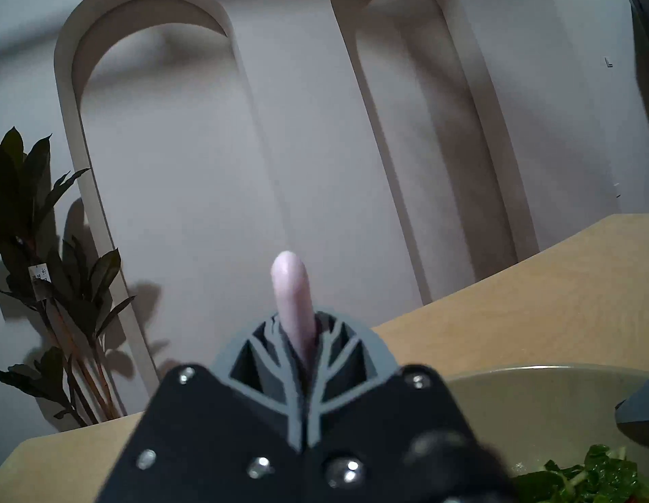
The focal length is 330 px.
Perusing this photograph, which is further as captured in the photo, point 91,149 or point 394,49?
point 394,49

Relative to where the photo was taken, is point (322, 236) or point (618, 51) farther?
point (618, 51)

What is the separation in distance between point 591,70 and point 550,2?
0.717 meters

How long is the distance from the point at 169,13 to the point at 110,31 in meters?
0.327

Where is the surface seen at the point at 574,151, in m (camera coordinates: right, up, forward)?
(1.746, 0.665, 2.071)

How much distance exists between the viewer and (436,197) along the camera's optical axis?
6.624ft

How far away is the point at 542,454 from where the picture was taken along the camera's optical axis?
18.0 centimetres

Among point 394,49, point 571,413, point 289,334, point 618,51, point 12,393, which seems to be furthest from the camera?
point 618,51

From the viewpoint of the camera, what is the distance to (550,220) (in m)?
2.037

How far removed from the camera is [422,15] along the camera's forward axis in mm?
1906

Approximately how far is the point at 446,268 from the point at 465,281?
172mm

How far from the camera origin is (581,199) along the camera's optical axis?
6.912 ft

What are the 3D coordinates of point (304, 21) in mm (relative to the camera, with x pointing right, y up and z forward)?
(-98, 1167, 1516)

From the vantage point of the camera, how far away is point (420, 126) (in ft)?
6.448

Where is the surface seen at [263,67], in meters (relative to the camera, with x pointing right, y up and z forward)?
(-0.296, 0.893, 1.493)

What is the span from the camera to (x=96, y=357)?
53.05 inches

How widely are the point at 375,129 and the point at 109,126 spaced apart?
1.451m

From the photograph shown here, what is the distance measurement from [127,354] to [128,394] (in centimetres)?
20.0

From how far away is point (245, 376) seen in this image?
3.65 inches

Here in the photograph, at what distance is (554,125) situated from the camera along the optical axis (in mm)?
2015

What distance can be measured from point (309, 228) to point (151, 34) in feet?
4.310

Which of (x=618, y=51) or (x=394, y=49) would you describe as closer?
(x=394, y=49)

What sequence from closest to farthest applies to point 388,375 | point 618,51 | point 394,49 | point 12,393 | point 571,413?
point 388,375 → point 571,413 → point 12,393 → point 394,49 → point 618,51
